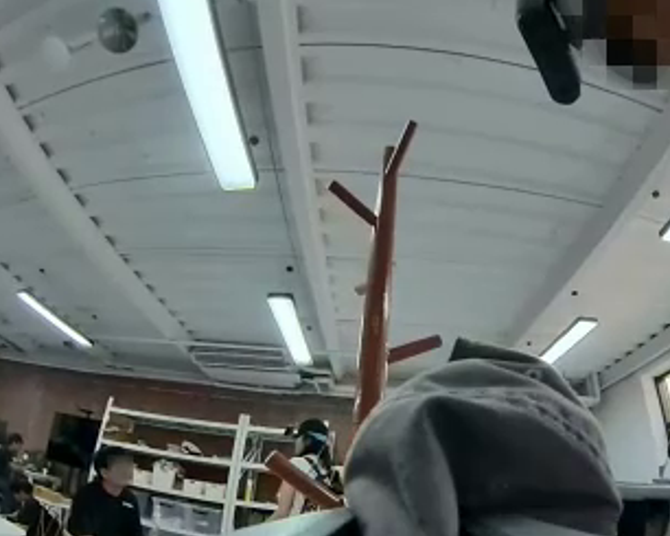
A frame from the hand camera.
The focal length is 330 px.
Is the point at (x=325, y=47) in excess of 2.9 meters from the lens?
Answer:
no
depth check: the point at (x=163, y=305) beyond the point at (x=417, y=228)?
Answer:
yes
Please tell me whether the point at (x=301, y=237) or the point at (x=187, y=303) is farther from the camera.
Answer:
the point at (x=187, y=303)
